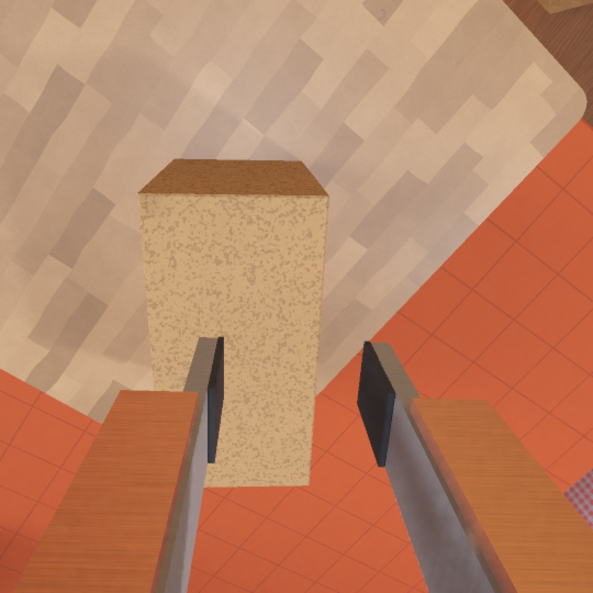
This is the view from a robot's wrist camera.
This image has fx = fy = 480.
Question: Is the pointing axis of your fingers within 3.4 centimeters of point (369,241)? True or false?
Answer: false

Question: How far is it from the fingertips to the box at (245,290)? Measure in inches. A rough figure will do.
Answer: Straight-line range from the fingertips to the box at (245,290): 3 inches.

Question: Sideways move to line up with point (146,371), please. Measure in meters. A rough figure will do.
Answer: Centering the tool tip on point (146,371) calls for a sideways translation of 0.09 meters to the left.

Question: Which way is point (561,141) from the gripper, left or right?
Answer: To grasp point (561,141), the jaws have to slide right.

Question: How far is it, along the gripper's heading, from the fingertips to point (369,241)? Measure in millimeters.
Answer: Depth-wise, along the approach, point (369,241) lies in front of the fingers by 170 millimeters.

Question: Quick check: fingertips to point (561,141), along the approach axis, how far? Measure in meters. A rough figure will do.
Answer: The approach depth from the fingertips to point (561,141) is about 0.17 meters.

